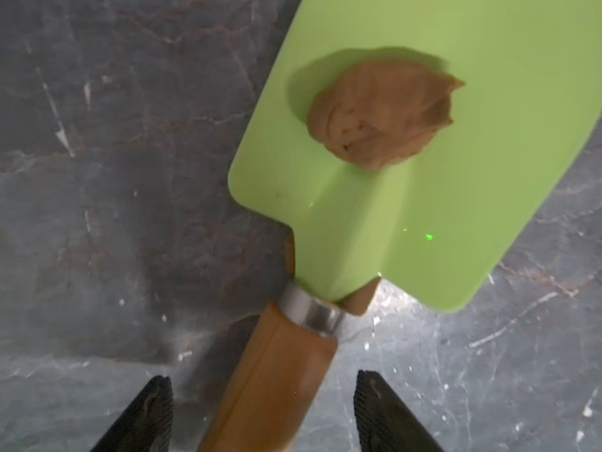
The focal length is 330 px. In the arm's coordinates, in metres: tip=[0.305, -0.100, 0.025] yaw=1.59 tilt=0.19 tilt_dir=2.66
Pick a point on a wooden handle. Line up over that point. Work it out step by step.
Wooden handle: pixel (268, 413)
Going straight down, the gripper lands at: (264, 397)
Error right in the image: about 0.000 m
Error up in the image: about 0.006 m, after correcting for the viewing angle (in raw pixels, the point is below the landing spot)
Image right, in the arm's axes = (cos(yaw), sin(yaw)) = (cos(1.59), sin(1.59)) = (-0.019, 1.000)
Image up, in the arm's axes = (-sin(yaw), cos(yaw)) = (-1.000, -0.019)
Move = error right * image right + error up * image up = 0.000 * (-0.019, 1.000) + 0.006 * (-1.000, -0.019) = (-0.006, 0.000) m
Goal = tip + move = (0.305, -0.100) + (-0.006, 0.000) = (0.299, -0.100) m
Length of the move = sqrt((-0.006)^2 + 0.000^2) = 0.006 m
Lined up already (within 0.02 m)? 0.006 < 0.02, so yes
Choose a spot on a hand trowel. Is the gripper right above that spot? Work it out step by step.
Hand trowel: pixel (518, 99)
Going straight down, the gripper lands at: (264, 397)
Error right in the image: about 0.065 m
Error up in the image: about 0.077 m
Image right, in the arm's axes = (cos(yaw), sin(yaw)) = (cos(1.59), sin(1.59)) = (-0.019, 1.000)
Image up, in the arm's axes = (-sin(yaw), cos(yaw)) = (-1.000, -0.019)
Move = error right * image right + error up * image up = 0.065 * (-0.019, 1.000) + 0.077 * (-1.000, -0.019) = (-0.078, 0.064) m
Goal = tip + move = (0.305, -0.100) + (-0.078, 0.064) = (0.227, -0.036) m
Length of the move = sqrt((-0.078)^2 + 0.064^2) = 0.101 m
Lined up (within 0.02 m)? 0.101 >= 0.02, so no
